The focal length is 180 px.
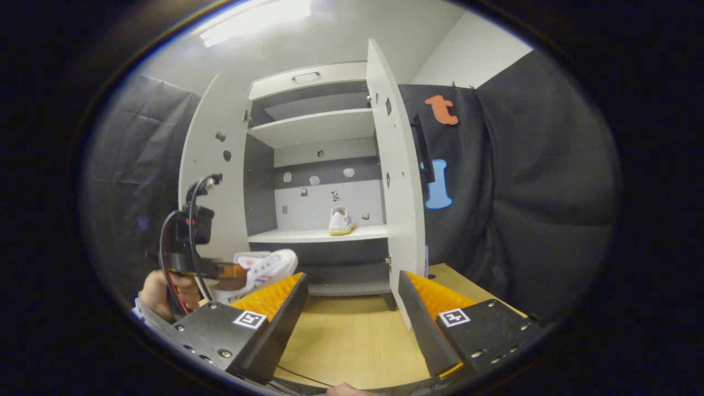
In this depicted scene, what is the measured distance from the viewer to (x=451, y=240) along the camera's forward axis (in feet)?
3.085

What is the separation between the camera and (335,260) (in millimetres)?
760

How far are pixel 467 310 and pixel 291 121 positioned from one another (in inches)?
26.78

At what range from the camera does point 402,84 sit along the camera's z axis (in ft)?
3.136

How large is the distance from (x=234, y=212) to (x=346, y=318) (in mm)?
526

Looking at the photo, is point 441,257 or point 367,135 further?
point 441,257

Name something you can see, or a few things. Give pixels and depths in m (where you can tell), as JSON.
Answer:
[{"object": "wooden tabletop", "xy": [352, 341]}, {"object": "shelved shoe", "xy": [341, 221], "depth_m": 0.513}]

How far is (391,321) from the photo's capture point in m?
0.416

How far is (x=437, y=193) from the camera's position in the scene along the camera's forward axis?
3.107ft

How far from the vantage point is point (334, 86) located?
1.782 ft

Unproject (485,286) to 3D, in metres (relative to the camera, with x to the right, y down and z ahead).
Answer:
(0.951, 0.692, 0.863)

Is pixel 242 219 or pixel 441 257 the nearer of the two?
pixel 242 219

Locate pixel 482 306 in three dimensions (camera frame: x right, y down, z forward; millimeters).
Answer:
(71, 65, 61)

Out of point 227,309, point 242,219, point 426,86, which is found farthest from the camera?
point 426,86

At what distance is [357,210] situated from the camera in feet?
2.543

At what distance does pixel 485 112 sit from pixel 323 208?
4.213 ft

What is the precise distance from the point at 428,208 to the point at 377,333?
79.9 cm

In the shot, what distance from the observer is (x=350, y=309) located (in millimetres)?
512
